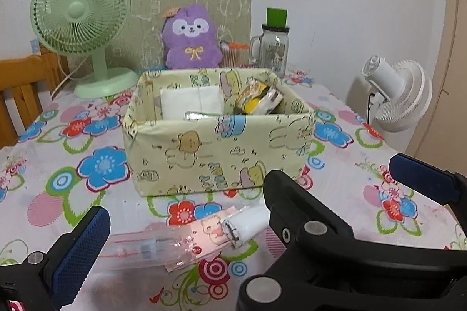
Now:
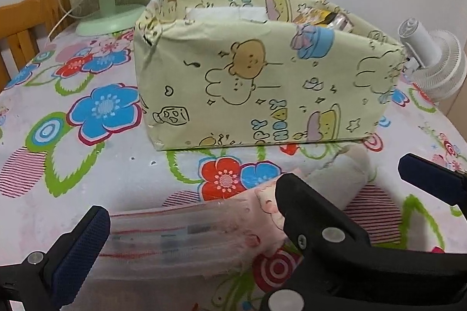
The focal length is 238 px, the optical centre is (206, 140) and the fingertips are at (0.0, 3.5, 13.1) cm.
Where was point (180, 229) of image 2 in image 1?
[151, 241]
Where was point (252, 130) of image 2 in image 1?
[201, 182]
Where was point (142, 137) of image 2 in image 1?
[131, 187]
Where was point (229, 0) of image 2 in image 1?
[191, 81]
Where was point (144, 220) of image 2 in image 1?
[131, 236]
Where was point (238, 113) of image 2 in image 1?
[189, 173]
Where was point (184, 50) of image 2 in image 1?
[151, 139]
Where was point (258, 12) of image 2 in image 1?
[213, 90]
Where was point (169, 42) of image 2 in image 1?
[142, 135]
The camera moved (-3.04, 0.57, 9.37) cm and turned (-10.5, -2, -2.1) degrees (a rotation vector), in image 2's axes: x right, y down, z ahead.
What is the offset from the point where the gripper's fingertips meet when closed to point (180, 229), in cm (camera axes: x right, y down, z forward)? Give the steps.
Match in image 1: (151, 241)
Lens distortion: too large to triangulate
Depth ≈ 13.3 cm
Right of the camera ≈ -1.6 cm
Down from the camera ≈ 5.2 cm
Offset = (right, down, depth) − fingertips = (-1.6, 5.2, 13.3) − (0.0, 3.5, 13.1) = (-1.6, 1.7, 0.2) cm
Between the fingers? maybe
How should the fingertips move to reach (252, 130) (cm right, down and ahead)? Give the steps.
Match in image 1: (201, 182)
Lens distortion: small
With the camera's turn undone = (201, 182) rotated by (10.5, 2, 2.1) degrees = (209, 138)
Disparity in x = 209 − 252 = -43 px
Pixels from centre = 209 − 206 = 3 px
Depth = (focal length × move right − pixels from centre × move ahead) ÷ disparity = (238 × (-3.04) − 3 × 9.37) ÷ (-43) = (-723.52 − 28.11) ÷ (-43) = -751.63 ÷ (-43) = 17.5 cm
Right of the camera = (x − centre x) × depth ÷ focal length = (252 − 206) × 17.5 ÷ 238 = 3.4 cm
Down from the camera = (y − centre y) × depth ÷ focal length = (130 − 140) × 17.5 ÷ 238 = -0.7 cm
Offset = (right, down, depth) − fingertips = (3.4, -0.7, 17.5) − (0.0, 3.5, 13.1) = (3.4, -4.2, 4.4) cm
Between the fingers? no
